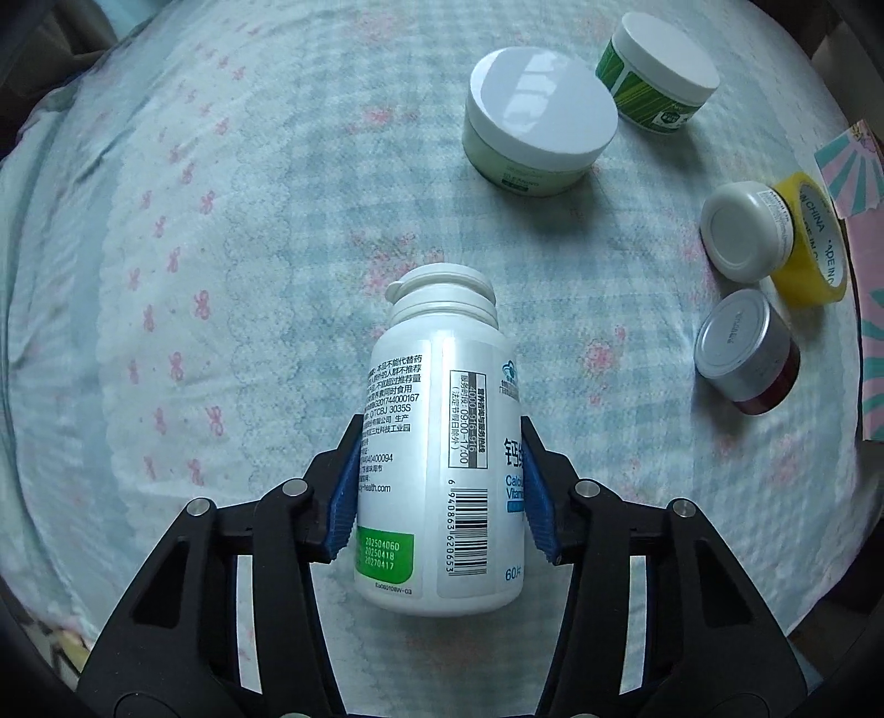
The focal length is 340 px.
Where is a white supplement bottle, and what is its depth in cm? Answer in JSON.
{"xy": [440, 515], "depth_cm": 7.6}
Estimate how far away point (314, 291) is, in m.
0.146
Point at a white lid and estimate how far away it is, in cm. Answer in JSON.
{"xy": [538, 105], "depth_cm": 11.1}
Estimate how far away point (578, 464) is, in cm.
13.8
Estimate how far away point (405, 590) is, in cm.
6.8
